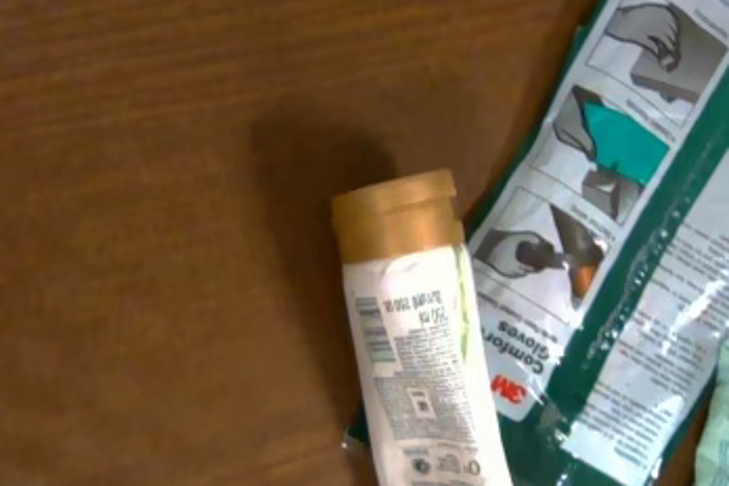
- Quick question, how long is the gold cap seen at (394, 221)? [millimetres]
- 42 mm
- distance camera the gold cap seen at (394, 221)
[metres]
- 0.239 m
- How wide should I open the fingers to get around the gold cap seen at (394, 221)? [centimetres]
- 2.6 cm
